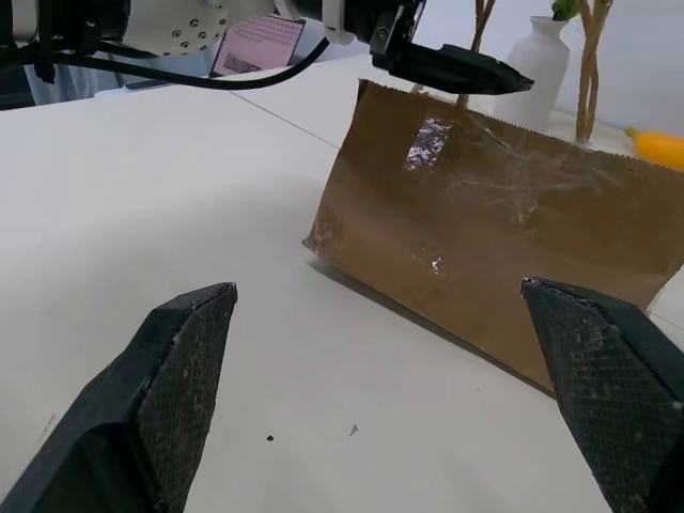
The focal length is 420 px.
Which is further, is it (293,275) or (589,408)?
(293,275)

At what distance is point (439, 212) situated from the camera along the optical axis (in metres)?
0.26

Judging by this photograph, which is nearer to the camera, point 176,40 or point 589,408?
point 589,408

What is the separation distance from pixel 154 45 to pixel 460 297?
0.24 metres

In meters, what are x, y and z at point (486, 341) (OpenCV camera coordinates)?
(0.091, 0.052, 0.247)

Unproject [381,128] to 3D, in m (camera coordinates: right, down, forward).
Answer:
(0.031, -0.080, 0.269)

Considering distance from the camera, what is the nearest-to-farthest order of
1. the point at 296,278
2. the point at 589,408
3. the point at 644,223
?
the point at 589,408
the point at 644,223
the point at 296,278

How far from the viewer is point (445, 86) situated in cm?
25.4

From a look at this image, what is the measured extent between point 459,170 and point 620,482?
204 mm

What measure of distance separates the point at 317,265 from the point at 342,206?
5.7cm

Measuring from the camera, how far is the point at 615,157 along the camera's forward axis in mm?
210

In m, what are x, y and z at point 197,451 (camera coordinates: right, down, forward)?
(-0.025, 0.037, 0.077)

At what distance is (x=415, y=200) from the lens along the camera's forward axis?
0.871 feet

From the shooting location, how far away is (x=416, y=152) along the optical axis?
26.1 cm

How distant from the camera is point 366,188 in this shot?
0.915 ft

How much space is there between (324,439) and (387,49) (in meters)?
0.21

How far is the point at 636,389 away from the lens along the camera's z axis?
64 millimetres

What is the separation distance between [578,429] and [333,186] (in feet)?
0.75

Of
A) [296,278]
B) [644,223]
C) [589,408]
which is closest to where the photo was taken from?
[589,408]

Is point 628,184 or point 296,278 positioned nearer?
point 628,184

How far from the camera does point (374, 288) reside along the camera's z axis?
283mm

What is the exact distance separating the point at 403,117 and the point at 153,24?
155 millimetres

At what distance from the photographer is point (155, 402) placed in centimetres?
6.2
